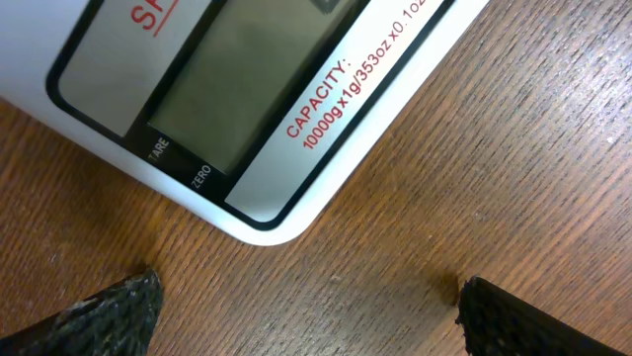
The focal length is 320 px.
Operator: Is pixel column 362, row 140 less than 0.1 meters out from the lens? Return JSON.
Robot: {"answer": true}
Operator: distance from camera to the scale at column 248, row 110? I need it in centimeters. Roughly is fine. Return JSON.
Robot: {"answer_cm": 7}
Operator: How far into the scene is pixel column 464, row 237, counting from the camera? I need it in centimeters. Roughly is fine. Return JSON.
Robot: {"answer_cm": 10}
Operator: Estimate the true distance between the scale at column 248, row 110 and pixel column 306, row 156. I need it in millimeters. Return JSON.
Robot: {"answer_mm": 16}
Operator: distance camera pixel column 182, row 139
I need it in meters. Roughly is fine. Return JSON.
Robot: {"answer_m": 0.07}
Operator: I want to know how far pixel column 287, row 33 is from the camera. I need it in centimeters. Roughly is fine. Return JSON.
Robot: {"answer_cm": 7}
